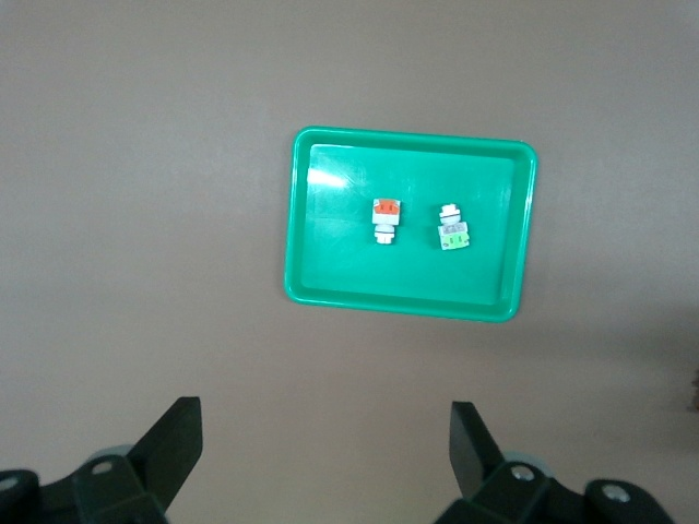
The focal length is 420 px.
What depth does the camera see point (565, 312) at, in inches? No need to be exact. Around 24 inches
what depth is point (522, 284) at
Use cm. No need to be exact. Around 62 centimetres
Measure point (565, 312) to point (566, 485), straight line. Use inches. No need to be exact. Around 11 inches
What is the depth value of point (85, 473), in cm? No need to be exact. Around 10 centimetres
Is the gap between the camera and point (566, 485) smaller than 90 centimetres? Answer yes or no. Yes
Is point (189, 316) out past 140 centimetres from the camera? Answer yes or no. No
